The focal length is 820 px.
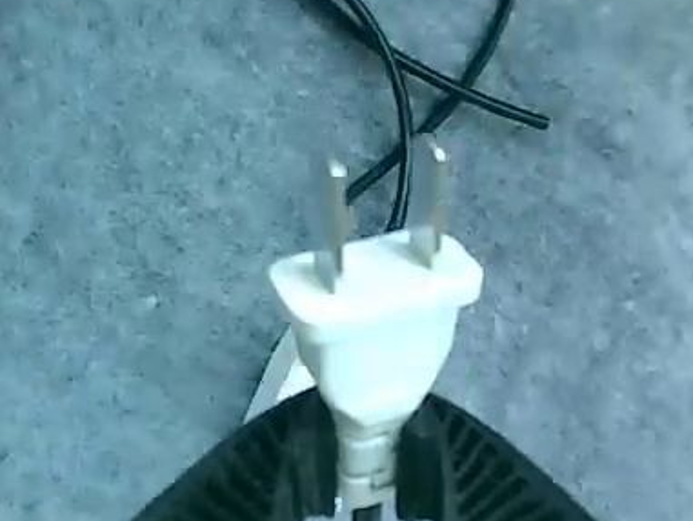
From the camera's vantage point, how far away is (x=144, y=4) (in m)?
0.222

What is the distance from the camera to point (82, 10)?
22.3 centimetres

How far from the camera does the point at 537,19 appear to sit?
21.8cm

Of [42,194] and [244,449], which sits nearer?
[244,449]

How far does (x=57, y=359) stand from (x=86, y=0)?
0.316ft

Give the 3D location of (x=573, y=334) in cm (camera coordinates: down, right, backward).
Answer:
(2.1, 6.5, -22.9)

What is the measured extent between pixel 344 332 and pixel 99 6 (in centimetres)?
15.4

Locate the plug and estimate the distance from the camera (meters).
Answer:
[371,308], 0.104 meters

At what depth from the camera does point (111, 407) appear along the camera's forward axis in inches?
9.29

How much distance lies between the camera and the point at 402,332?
10.7 cm

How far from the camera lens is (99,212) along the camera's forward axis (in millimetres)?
229

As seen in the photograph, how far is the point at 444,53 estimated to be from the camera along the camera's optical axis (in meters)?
0.221

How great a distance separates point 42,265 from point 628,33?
171 millimetres

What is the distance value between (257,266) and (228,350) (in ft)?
0.082

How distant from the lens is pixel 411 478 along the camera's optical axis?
0.118m

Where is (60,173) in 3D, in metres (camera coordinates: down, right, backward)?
(-0.023, -0.076, -0.228)

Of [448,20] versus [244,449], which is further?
[448,20]
